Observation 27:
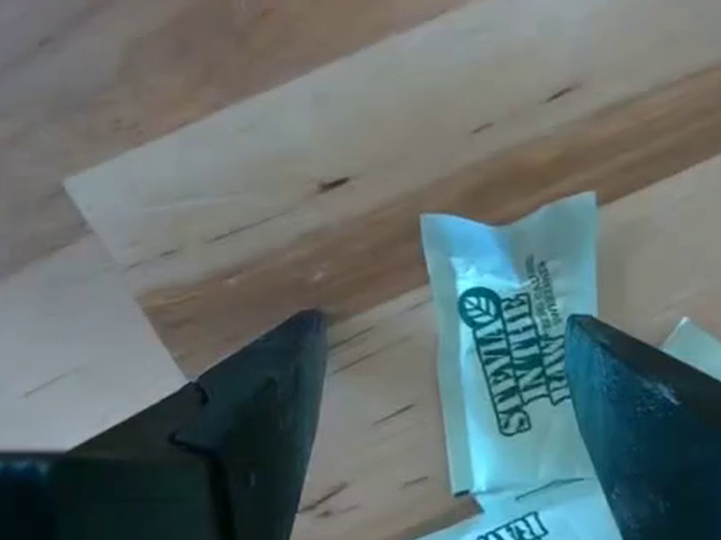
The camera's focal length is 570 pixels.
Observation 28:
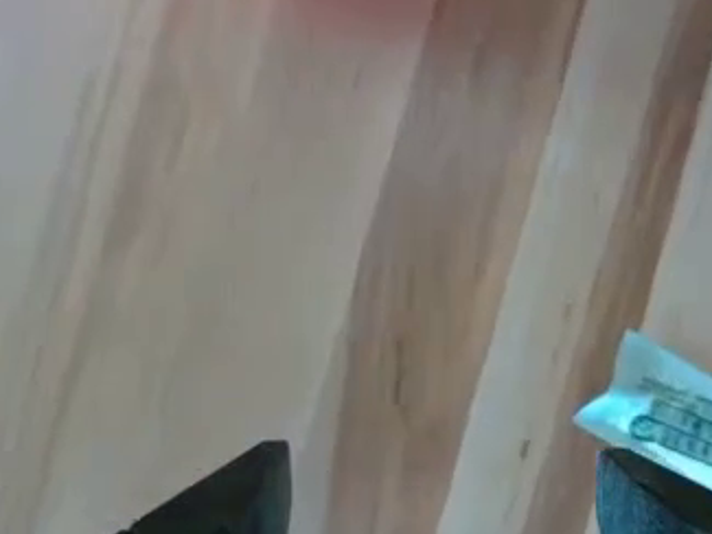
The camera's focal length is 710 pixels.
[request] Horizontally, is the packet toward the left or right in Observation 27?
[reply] right
